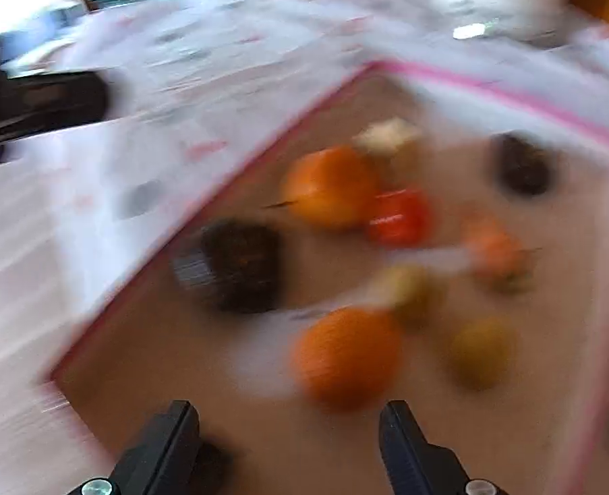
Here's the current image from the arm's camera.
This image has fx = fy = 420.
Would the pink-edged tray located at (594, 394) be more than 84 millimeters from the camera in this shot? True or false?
True.

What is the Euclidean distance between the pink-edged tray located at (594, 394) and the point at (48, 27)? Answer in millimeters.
2273 millimeters.

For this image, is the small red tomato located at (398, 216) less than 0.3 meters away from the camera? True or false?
True.

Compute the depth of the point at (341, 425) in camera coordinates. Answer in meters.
0.144 meters.

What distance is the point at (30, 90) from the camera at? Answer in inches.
3.3 inches.

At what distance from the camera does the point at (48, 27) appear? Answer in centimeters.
153.9 centimeters.

